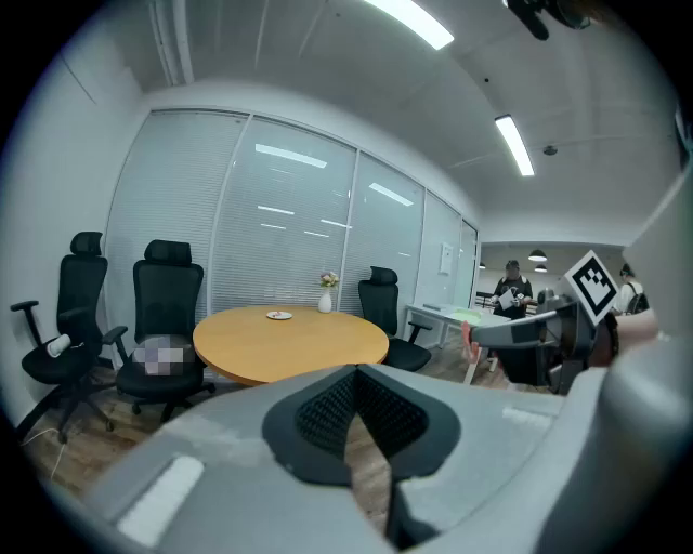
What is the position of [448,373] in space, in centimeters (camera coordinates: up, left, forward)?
(-110.7, -116.2, 156.9)

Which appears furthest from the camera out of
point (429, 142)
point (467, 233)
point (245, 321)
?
point (467, 233)

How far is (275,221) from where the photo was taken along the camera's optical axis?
1205 mm

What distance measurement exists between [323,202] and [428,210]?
4.939 ft

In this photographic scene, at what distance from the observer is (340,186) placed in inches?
56.19

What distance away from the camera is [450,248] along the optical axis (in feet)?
7.762

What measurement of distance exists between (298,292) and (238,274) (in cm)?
49.9

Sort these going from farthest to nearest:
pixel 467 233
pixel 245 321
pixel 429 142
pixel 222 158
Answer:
pixel 467 233 → pixel 429 142 → pixel 222 158 → pixel 245 321

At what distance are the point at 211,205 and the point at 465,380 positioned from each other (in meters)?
2.556

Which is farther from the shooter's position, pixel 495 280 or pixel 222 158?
pixel 495 280

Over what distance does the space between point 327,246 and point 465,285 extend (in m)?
2.808

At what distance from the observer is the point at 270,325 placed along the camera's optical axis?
2.559 ft

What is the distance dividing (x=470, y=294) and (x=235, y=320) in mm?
3838

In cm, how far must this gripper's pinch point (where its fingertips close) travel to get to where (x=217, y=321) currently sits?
88.7

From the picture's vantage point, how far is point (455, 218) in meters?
2.424

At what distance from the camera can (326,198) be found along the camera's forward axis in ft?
4.515

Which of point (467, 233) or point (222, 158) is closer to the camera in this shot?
point (222, 158)

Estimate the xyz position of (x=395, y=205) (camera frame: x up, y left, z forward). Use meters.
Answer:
(0.853, -0.540, 1.747)

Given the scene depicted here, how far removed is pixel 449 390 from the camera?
0.217ft

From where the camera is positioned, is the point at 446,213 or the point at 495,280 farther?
the point at 495,280

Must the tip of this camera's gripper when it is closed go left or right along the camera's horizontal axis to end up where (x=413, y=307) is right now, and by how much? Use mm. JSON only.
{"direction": "right", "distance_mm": 773}

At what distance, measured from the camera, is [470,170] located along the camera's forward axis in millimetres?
2578

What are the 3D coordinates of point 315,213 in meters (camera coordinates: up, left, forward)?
(0.568, 0.288, 1.347)

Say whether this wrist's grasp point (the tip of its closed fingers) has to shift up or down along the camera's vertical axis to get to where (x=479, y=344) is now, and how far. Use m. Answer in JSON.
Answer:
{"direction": "down", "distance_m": 0.025}

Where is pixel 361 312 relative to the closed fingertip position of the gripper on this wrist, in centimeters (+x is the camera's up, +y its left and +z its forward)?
(-28.4, -11.6, 151.7)

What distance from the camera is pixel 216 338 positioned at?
1.722ft

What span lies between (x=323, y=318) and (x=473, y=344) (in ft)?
3.127
